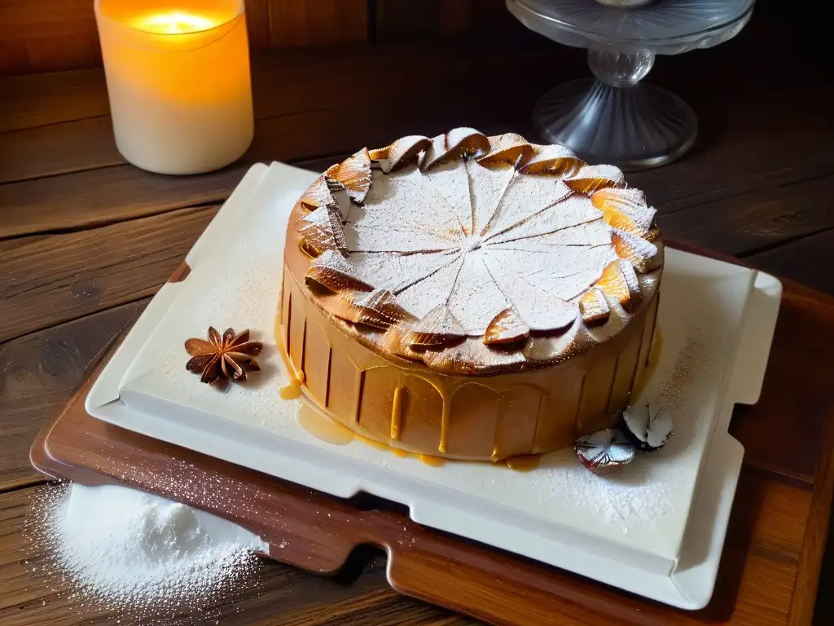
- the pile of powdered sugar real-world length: 108 mm
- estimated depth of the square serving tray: 664 mm
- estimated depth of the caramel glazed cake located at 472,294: 679 mm
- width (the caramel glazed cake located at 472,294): 184 mm
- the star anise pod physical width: 37 mm
